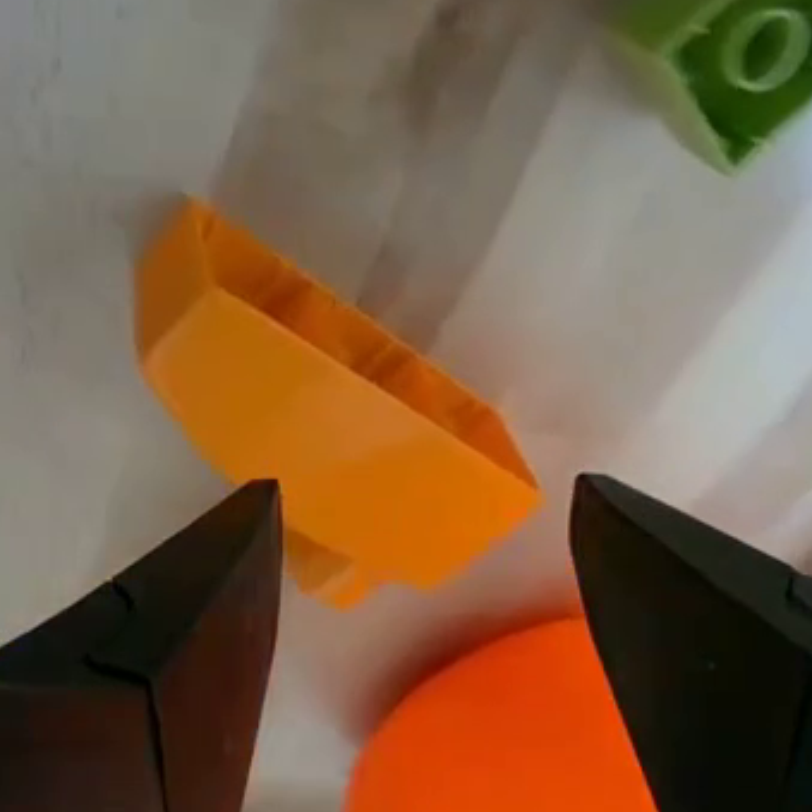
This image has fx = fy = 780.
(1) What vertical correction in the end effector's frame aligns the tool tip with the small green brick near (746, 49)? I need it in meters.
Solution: up 0.063 m
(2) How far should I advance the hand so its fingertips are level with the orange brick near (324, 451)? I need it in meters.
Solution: 0.038 m
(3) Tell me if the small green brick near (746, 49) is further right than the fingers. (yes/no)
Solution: yes
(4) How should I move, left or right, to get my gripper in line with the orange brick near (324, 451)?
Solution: left
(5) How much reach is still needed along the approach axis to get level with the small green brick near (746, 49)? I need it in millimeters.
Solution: 47 mm
